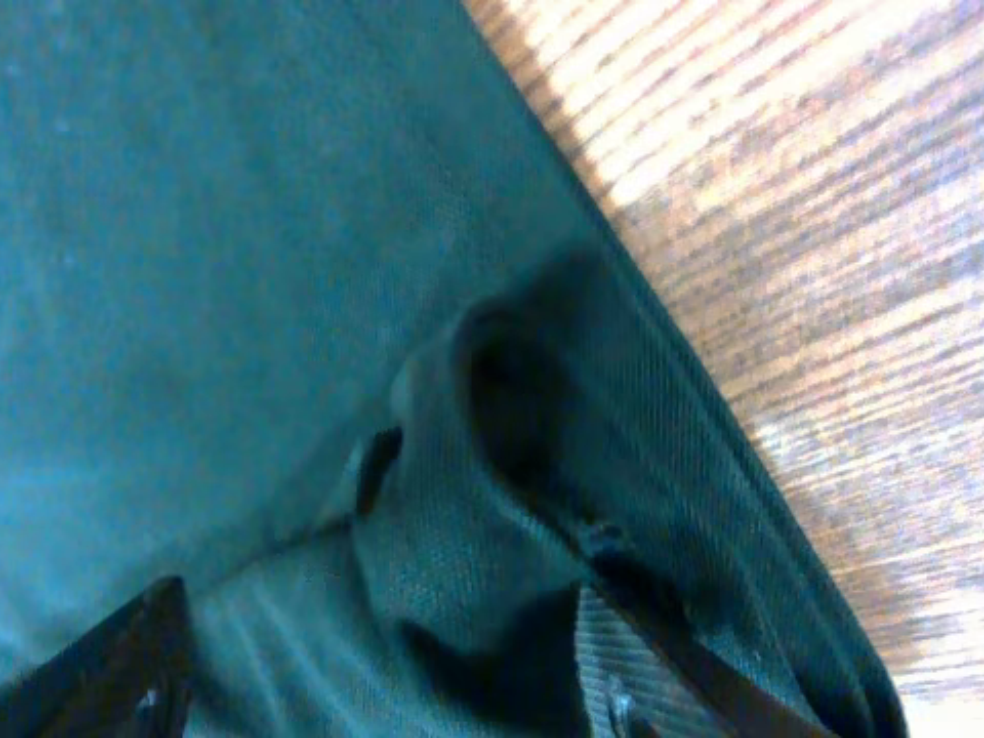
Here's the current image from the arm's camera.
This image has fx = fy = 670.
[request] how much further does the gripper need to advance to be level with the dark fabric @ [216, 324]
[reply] 6.3 cm
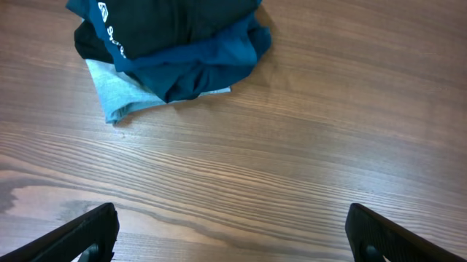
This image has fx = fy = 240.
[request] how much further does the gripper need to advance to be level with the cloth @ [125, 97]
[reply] 31.1 cm
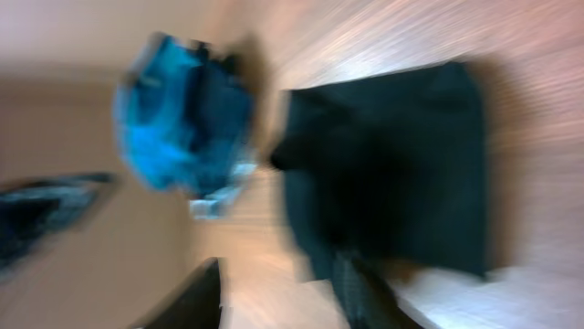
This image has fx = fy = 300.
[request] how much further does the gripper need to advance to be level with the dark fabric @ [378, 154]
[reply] 16.5 cm
